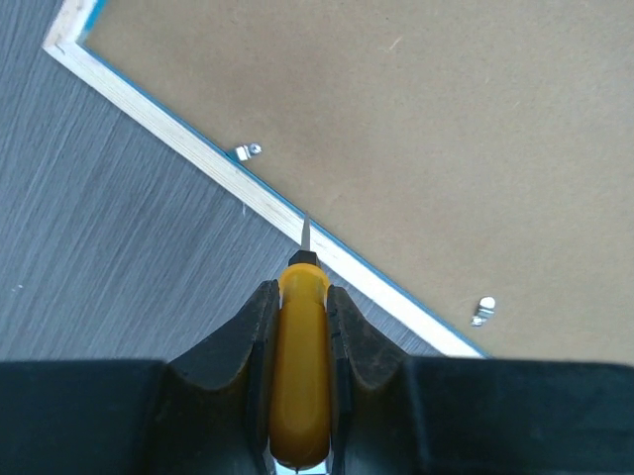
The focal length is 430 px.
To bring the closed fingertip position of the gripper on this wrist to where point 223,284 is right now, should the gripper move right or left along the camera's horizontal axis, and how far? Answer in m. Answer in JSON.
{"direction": "left", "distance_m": 0.058}

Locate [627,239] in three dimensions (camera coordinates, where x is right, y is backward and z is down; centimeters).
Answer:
(19.2, -26.6, 0.2)

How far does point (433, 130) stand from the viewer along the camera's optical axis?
9.85 inches

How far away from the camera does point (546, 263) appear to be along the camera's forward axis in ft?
0.90

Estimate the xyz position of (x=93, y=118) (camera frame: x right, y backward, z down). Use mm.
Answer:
(-139, -262, -74)

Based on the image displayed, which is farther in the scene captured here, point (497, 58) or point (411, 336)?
point (411, 336)

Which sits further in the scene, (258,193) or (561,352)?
(561,352)

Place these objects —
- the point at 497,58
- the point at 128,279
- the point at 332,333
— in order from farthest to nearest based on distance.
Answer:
the point at 128,279
the point at 497,58
the point at 332,333

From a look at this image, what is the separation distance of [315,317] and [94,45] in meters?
0.23

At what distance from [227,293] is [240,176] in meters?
0.08

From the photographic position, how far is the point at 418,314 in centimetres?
28.9

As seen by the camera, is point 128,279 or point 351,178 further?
point 128,279

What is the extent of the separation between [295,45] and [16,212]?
21.6 centimetres

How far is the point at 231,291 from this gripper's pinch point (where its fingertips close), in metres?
0.15

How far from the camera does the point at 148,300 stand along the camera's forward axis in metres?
0.30

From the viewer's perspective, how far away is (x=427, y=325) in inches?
11.44

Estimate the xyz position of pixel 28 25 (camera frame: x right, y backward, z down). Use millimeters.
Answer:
(-172, -249, -126)

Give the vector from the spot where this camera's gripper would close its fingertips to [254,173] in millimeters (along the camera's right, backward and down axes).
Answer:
(-34, -117, -59)

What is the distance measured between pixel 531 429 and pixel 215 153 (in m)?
0.25

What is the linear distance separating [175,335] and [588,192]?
0.935ft

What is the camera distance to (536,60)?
0.775 ft

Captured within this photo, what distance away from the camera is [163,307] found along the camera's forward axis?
11.72 inches

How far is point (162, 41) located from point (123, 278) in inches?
6.17

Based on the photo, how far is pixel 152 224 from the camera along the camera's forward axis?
11.05 inches

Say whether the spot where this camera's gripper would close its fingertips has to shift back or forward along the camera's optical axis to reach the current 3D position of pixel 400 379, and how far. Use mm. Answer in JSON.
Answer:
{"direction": "back", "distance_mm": 114}

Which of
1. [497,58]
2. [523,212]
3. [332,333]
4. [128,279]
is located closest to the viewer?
[332,333]

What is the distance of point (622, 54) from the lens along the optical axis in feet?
0.77
